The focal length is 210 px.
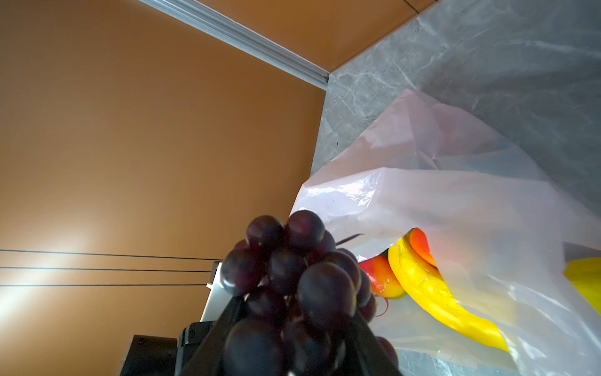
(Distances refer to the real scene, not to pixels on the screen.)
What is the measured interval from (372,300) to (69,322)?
30.23 inches

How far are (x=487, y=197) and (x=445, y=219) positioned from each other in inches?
1.14

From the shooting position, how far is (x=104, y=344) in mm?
545

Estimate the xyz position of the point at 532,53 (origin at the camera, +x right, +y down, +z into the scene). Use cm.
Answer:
(29.4, -14.7, 25.8)

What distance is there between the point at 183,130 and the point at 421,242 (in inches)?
23.80

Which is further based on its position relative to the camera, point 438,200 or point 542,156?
point 542,156

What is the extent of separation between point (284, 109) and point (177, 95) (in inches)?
12.41

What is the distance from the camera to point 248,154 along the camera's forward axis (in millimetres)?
669

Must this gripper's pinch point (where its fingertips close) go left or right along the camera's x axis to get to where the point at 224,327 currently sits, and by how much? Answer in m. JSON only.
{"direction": "left", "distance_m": 0.022}

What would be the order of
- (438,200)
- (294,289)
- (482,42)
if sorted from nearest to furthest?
(294,289)
(438,200)
(482,42)

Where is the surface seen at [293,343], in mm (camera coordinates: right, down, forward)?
(0, 46, 64)

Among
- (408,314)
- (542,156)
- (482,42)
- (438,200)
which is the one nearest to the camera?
(438,200)

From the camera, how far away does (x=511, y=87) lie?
27.1 cm

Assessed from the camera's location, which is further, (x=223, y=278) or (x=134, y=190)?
(x=134, y=190)

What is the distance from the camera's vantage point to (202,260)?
632 mm

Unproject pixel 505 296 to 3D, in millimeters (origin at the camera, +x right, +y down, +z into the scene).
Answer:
(122, 62, 121)

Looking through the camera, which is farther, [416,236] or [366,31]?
[366,31]

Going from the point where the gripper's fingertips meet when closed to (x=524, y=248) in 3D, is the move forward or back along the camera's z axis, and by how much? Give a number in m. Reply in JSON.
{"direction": "forward", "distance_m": 0.027}

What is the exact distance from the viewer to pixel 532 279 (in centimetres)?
11.2

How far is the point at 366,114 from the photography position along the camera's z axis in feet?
1.652

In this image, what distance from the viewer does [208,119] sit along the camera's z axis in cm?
61.2

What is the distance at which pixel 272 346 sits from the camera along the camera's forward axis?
61 millimetres

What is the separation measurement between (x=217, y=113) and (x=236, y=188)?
0.217m

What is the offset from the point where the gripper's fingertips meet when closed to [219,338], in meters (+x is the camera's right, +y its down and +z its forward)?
(-0.023, -0.004, -0.027)

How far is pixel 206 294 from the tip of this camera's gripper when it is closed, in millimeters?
668

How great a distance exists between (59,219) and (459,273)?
74.7 cm

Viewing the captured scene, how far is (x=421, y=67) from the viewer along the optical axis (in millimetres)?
395
